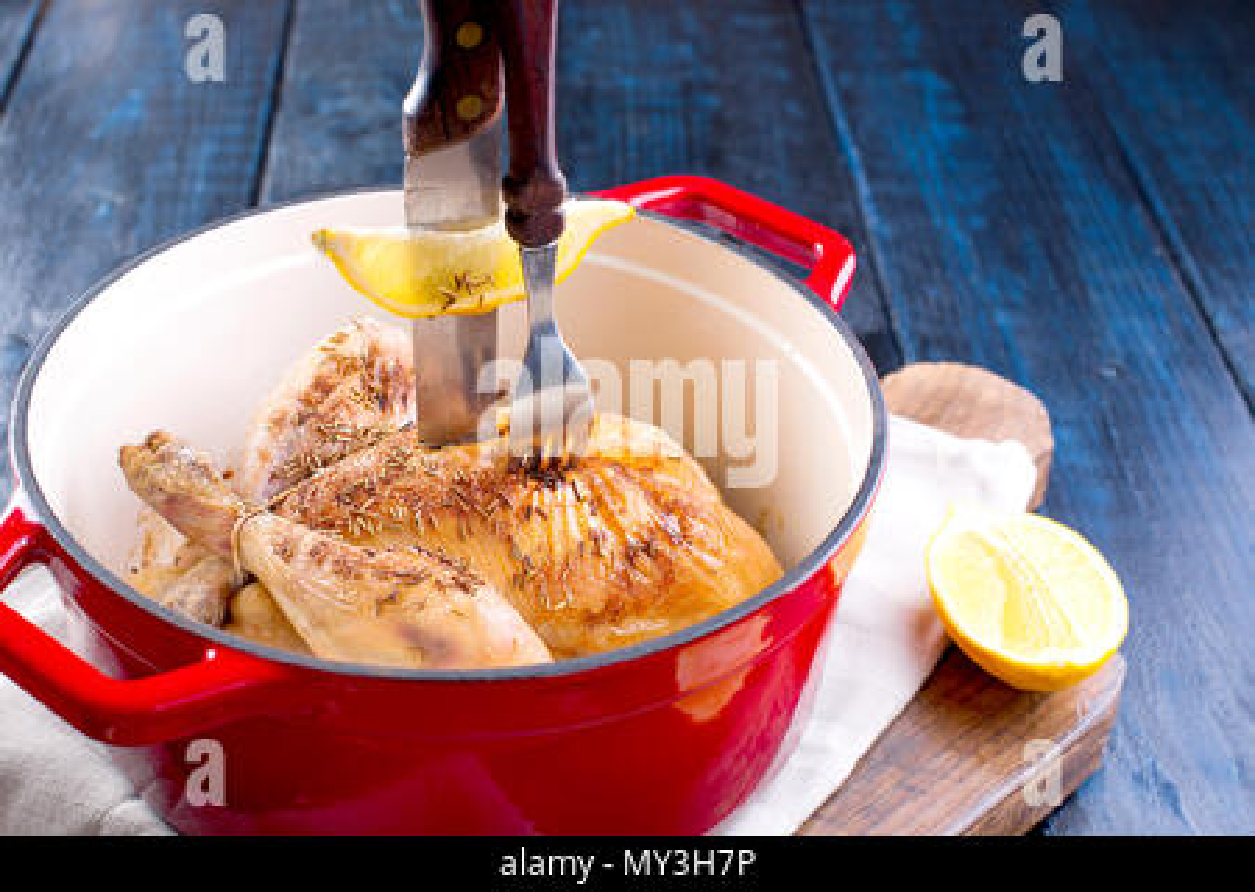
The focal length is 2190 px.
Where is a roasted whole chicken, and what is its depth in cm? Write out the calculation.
Location: (433, 528)
Opposite edges: (132, 489), (779, 567)
Size in pixels = sqrt((779 - 132)^2 + (567 - 489)^2) = 652 px
Physical size ≈ 17.2 cm
Distance from the camera = focal length * physical size / size in pixels = 2190 * 17.2 / 652 = 57.8 cm
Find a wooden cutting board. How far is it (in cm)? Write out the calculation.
Location: (960, 703)
Opposite edges: (966, 832), (988, 374)
Size in pixels = sqrt((988 - 966)^2 + (832 - 374)^2) = 459 px
Physical size ≈ 13.1 cm
Distance from the camera = focal length * physical size / size in pixels = 2190 * 13.1 / 459 = 62.5 cm
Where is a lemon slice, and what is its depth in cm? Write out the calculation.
Location: (455, 260)
Opposite edges: (341, 274), (634, 216)
Size in pixels = sqrt((634 - 341)^2 + (274 - 216)^2) = 299 px
Physical size ≈ 7.9 cm
Distance from the camera = focal length * physical size / size in pixels = 2190 * 7.9 / 299 = 57.9 cm
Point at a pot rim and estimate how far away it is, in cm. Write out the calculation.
Location: (444, 673)
Opposite edges: (18, 464), (863, 514)
Size in pixels = sqrt((863 - 18)^2 + (514 - 464)^2) = 846 px
Physical size ≈ 21.1 cm
Distance from the camera = focal length * physical size / size in pixels = 2190 * 21.1 / 846 = 54.6 cm
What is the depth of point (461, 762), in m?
0.530
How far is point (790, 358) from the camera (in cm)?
63.9
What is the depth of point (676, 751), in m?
0.552
